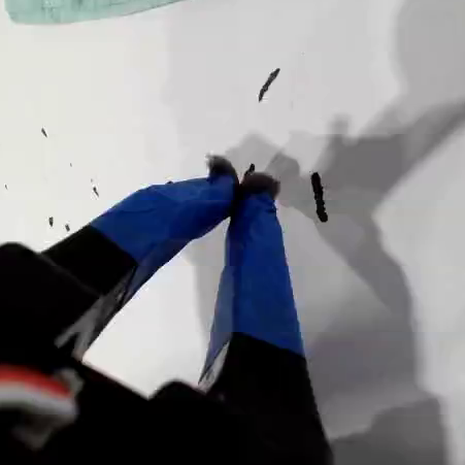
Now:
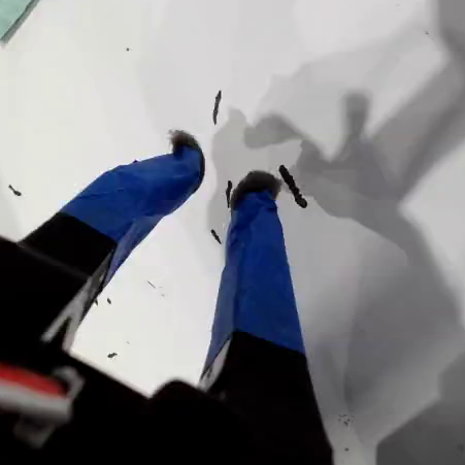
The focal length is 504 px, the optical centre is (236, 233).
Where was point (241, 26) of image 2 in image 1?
[330, 13]
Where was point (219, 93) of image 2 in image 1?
[276, 71]
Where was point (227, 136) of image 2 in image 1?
[268, 119]
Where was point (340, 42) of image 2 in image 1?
[429, 82]
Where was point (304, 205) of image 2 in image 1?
[324, 220]
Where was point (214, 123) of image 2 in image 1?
[259, 100]
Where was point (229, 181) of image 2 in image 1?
[252, 165]
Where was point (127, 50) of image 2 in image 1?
out of view
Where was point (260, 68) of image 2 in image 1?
[332, 67]
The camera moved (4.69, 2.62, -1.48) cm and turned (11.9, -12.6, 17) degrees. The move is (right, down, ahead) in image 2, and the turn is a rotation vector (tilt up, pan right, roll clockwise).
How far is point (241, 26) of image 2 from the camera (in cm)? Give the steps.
In image 1: (330, 13)
Lens distortion: small
Corrected for the turn = (330, 13) rotated by (-11.9, 12.6, -17) degrees = (385, 87)
Parallax in x = 385 − 241 = 144 px
Pixels from centre = 385 − 236 = 149 px
Depth = (focal length × move right − pixels from centre × move ahead) ÷ parallax = (504 × 4.69 − 149 × (-1.48)) ÷ 144 = (2363.76 − (-220.52)) ÷ 144 = 2584.28 ÷ 144 = 17.9 cm
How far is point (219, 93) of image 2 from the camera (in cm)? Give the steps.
In image 1: (276, 71)
Lens distortion: small
Corrected for the turn = (276, 71) rotated by (-11.9, 12.6, -17) degrees = (351, 156)
Parallax in x = 351 − 219 = 132 px
Pixels from centre = 351 − 236 = 115 px
Depth = (focal length × move right − pixels from centre × move ahead) ÷ parallax = (504 × 4.69 − 115 × (-1.48)) ÷ 132 = (2363.76 − (-170.2)) ÷ 132 = 2533.96 ÷ 132 = 19.2 cm
